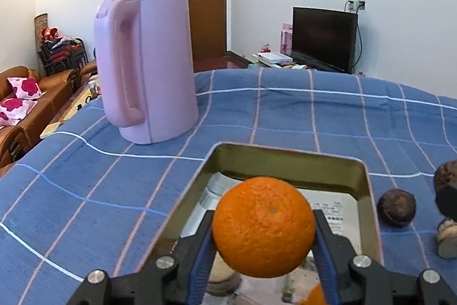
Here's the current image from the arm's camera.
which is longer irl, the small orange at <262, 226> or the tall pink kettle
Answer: The tall pink kettle
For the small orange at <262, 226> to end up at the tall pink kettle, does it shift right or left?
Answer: Left
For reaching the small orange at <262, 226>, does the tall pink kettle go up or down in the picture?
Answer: Down
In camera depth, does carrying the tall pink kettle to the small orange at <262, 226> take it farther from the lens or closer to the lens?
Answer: Closer
